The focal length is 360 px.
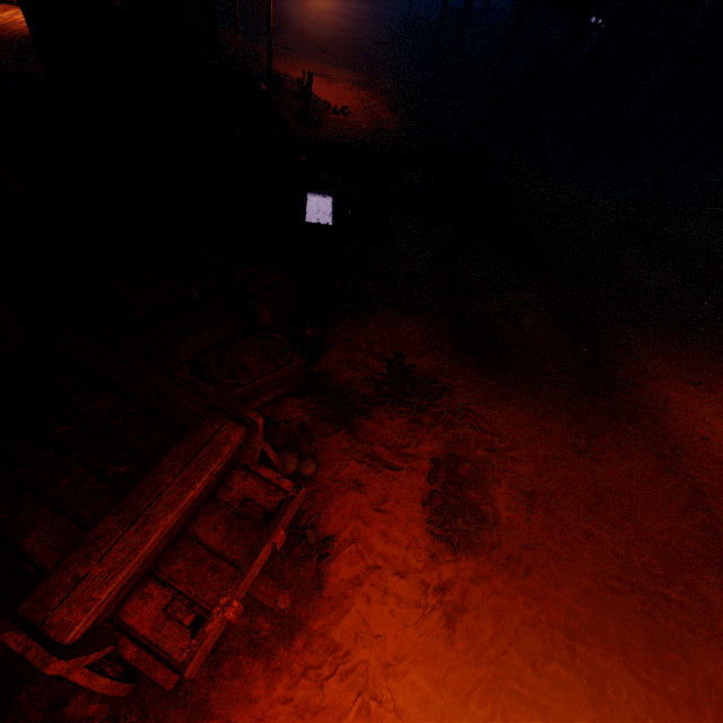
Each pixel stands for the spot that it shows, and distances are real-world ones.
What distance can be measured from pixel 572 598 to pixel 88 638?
14.2 feet

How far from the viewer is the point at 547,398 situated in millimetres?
5594

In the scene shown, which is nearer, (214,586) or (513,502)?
(214,586)

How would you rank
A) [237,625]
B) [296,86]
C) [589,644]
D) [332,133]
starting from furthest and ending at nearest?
[296,86]
[332,133]
[589,644]
[237,625]

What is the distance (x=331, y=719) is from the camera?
2.97m

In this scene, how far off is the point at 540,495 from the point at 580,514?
0.52m

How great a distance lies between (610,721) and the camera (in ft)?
10.8

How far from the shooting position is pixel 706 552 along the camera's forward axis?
4492mm

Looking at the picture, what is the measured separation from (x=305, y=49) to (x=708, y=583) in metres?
20.4

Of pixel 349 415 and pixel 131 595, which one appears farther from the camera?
pixel 349 415

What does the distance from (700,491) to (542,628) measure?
3.35 m

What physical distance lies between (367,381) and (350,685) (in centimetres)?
322

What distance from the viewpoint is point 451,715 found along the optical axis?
3115 mm

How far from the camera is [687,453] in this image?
5.43m

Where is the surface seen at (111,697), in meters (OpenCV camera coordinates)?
(-1.94, 2.60, 2.80)

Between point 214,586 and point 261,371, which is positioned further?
point 261,371

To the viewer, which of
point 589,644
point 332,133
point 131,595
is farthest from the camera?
point 332,133

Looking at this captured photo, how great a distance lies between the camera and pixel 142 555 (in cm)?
217

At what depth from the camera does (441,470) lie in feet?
14.8

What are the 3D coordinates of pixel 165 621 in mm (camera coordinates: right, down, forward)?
(-1297, 1723, 2393)

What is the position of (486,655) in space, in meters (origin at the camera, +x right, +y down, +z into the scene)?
(1.18, 2.78, 3.41)

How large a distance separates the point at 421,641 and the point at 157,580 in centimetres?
243

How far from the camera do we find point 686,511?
15.8 ft
